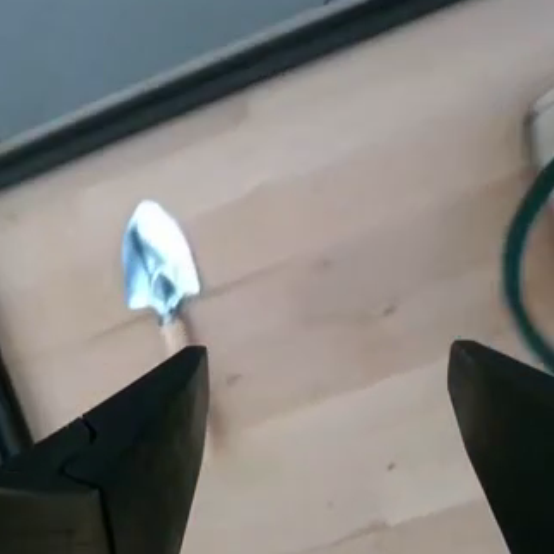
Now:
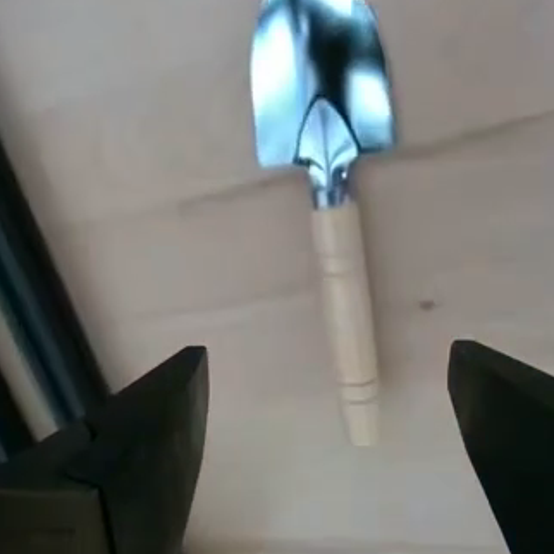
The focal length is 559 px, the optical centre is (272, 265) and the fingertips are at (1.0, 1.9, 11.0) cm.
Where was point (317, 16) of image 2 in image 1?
[154, 231]
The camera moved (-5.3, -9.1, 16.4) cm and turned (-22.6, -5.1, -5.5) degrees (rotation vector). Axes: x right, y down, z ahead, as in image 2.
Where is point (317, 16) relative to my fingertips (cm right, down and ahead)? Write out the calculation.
Same point in image 1: (154, 231)
Lens distortion: small
With the camera's turn undone = (154, 231) rotated by (22.6, 5.1, 5.5) degrees = (211, -16)
Disparity in x = 211 - 317 = -106 px
Pixels from centre = 211 - 272 = -61 px
Depth = (focal length · move right - pixels from centre · move ahead) / disparity = (559 · (-5.3) - (-61) · 16.4) / (-106) = (-2962.7 - (-1000.4)) / (-106) = -1962.3 / (-106) = 18.5 cm
Right of the camera = (x - centre x) · depth / focal length = (317 - 272) · 18.5 / 559 = 1.5 cm
Down from the camera = (y - centre y) · depth / focal length = (16 - 265) · 18.5 / 559 = -8.2 cm
Offset = (right, down, depth) - fingertips = (1.5, -8.2, 18.5) - (1.0, 1.9, 11.0) = (0.5, -10.1, 7.5) cm
Between the fingers? no
